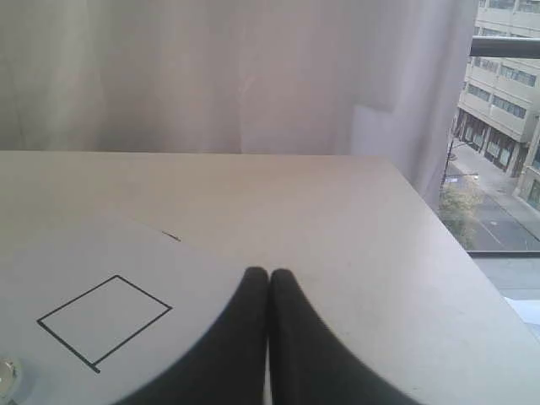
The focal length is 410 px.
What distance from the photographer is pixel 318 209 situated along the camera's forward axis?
55.1 cm

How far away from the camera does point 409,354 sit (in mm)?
334

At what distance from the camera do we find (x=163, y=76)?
68.1cm

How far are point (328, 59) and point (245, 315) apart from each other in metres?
0.633

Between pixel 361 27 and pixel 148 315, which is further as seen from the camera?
pixel 361 27

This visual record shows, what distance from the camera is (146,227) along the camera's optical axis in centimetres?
51.7

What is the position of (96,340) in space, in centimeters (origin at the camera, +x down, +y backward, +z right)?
(13.2, -35.6, -14.6)

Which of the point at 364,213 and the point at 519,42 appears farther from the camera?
the point at 519,42

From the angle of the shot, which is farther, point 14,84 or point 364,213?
point 14,84

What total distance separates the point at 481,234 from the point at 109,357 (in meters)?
1.627

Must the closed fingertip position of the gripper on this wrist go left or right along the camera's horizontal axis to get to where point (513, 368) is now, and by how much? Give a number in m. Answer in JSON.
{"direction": "right", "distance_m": 0.187}

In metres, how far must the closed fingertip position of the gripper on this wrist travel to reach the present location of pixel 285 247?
0.357

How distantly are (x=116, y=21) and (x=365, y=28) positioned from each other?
1.253 feet

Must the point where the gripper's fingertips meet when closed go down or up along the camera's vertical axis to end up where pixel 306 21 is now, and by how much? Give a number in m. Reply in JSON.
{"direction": "up", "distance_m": 0.281}

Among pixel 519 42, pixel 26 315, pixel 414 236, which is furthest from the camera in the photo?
pixel 519 42

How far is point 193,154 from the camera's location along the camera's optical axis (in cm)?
74.0

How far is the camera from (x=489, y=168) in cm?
176.3

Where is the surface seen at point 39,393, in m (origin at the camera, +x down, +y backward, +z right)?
(0.154, -0.309, -0.169)

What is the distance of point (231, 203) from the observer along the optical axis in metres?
0.569

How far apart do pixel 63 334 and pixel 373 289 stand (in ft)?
0.928

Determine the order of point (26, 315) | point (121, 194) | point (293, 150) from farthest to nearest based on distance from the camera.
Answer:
point (293, 150), point (121, 194), point (26, 315)

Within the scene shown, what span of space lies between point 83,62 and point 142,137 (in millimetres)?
150

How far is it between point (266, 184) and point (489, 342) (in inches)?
14.25

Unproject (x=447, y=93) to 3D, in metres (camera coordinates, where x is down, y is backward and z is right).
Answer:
(-0.147, -0.673, 0.287)

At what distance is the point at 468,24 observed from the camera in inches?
24.56

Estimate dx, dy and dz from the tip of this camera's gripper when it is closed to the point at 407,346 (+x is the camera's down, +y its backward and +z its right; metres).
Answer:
(0.100, -0.222, 0.114)

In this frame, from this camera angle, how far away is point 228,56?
2.176 feet
